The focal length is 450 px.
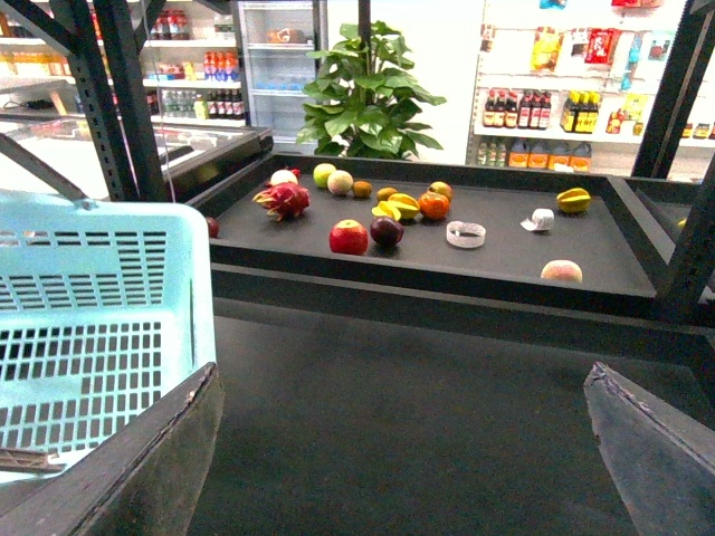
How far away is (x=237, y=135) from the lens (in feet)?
5.18

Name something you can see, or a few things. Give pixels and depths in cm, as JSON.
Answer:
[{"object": "raised table", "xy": [493, 258], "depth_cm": 102.6}, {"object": "mango", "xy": [561, 273], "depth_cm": 88.8}]

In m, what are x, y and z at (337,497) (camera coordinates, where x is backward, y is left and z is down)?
(-0.535, 0.024, 0.271)

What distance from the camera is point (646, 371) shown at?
0.71m

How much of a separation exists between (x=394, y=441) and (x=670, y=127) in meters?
1.53

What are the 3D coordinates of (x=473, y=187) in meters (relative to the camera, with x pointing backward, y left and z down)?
(-1.409, -0.365, -0.274)

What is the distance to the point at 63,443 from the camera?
45.0 centimetres

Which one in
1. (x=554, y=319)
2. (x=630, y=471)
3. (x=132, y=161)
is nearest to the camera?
(x=630, y=471)

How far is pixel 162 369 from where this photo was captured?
527mm

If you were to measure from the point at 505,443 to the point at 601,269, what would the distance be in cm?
56.2

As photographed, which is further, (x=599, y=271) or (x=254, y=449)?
(x=599, y=271)

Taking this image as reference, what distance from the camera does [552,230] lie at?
114.6cm

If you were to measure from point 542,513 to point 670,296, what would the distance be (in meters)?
0.42

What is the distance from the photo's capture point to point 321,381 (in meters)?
0.70

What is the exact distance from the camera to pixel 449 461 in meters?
0.58

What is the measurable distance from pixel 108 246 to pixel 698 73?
5.720 ft

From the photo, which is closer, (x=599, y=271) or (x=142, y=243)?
(x=142, y=243)

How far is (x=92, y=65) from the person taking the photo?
803 millimetres
